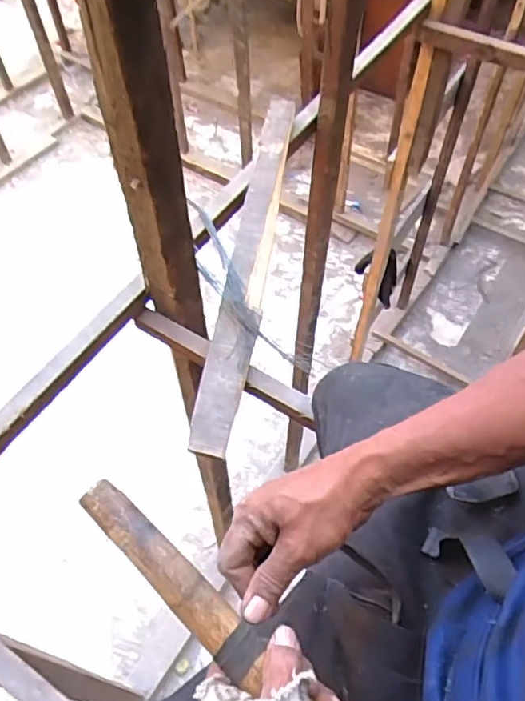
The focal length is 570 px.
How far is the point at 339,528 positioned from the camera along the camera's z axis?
38.6 centimetres

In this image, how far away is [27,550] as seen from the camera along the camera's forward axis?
2.483m

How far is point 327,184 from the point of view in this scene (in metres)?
1.229

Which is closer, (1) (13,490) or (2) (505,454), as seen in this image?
(2) (505,454)

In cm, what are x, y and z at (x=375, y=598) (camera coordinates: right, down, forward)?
(9.5, 20.9, 47.9)

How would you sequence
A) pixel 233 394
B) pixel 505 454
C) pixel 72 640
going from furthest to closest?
1. pixel 72 640
2. pixel 233 394
3. pixel 505 454

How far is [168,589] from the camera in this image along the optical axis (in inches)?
15.11

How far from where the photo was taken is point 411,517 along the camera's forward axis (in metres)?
0.514

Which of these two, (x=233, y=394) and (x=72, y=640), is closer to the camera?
(x=233, y=394)

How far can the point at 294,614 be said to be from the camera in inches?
19.78

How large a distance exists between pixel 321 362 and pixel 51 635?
174.6 cm

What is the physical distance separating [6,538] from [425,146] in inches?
89.38

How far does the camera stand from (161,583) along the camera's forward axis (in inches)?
15.13

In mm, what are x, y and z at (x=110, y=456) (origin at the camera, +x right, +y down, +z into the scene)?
(-683, 476, 2551)

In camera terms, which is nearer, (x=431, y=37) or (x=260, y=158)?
(x=260, y=158)

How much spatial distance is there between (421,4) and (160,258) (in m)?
1.025

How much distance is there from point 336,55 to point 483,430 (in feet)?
2.830

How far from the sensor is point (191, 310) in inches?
36.74

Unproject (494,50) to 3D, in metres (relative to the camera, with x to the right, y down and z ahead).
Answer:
(0.530, -0.685, 1.289)

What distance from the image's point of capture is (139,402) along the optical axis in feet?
8.148

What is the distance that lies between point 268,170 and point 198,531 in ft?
6.101

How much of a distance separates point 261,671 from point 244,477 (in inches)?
91.89

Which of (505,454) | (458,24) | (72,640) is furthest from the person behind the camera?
(72,640)
